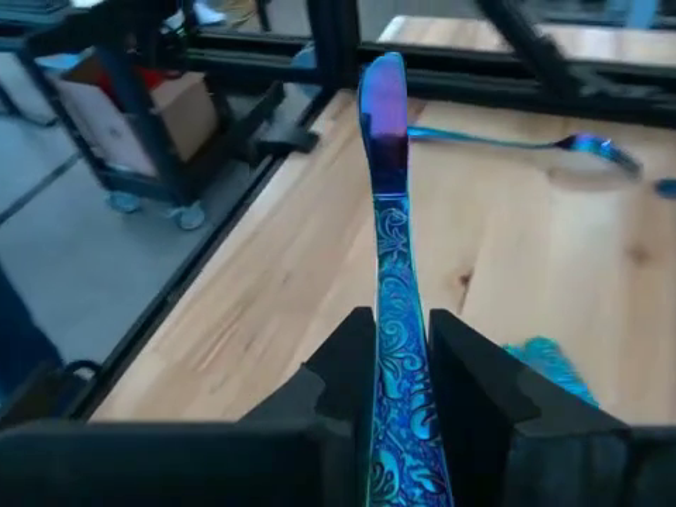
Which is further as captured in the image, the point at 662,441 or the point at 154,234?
the point at 154,234

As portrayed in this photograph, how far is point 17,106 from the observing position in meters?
2.426

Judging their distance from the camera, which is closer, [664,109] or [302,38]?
[664,109]

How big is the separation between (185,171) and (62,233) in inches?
21.91

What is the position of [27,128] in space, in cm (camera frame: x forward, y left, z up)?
(233.8, 154.5, 62.2)

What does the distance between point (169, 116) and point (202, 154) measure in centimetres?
22.7

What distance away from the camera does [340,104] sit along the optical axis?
46.5cm

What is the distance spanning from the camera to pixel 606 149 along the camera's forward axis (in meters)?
0.351

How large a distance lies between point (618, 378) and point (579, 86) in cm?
26.0

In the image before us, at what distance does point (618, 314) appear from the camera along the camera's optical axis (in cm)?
26.9

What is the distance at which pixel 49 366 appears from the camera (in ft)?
0.847

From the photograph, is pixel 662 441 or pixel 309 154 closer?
pixel 662 441

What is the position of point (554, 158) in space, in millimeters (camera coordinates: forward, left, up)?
(369, -179, 79)

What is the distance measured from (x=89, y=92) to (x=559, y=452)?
1834 millimetres

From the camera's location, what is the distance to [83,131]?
5.777 ft

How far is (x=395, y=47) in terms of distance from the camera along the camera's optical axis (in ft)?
1.568

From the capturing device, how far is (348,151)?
1.348 ft

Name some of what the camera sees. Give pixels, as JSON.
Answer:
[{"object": "ornate blue handle", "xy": [383, 211]}]
